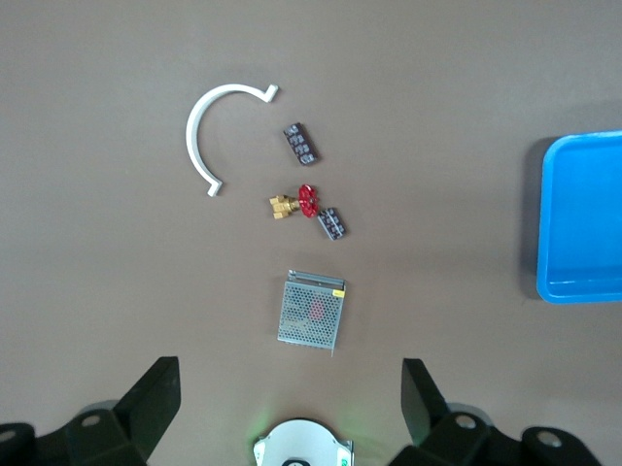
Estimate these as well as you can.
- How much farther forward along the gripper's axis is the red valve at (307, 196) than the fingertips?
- 42.4 centimetres or so.
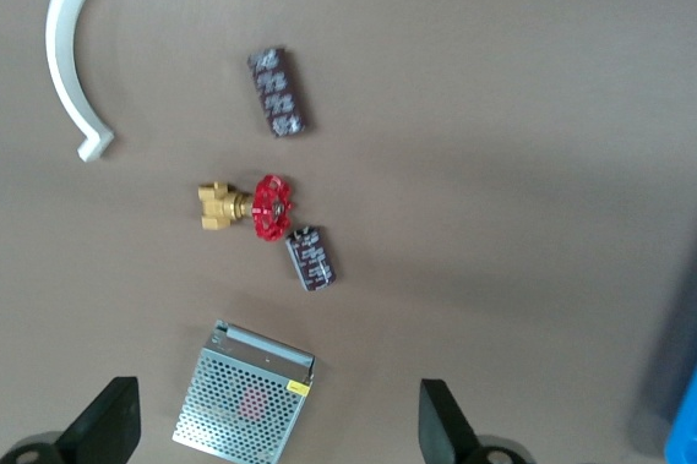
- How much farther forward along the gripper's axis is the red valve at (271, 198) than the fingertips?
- 20.0 centimetres or so.
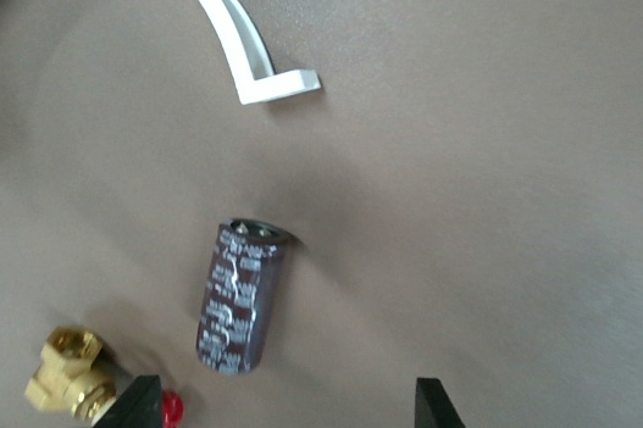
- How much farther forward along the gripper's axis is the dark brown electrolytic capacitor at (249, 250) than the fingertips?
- 2.6 centimetres or so.
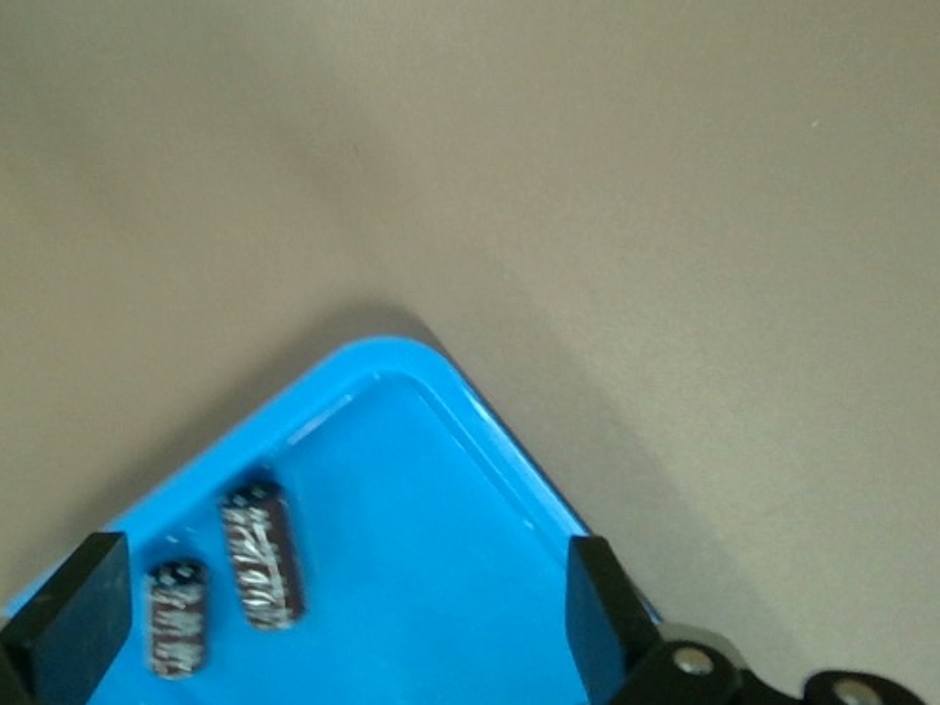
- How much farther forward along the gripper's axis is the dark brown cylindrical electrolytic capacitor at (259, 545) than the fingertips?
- 16.2 centimetres or so.
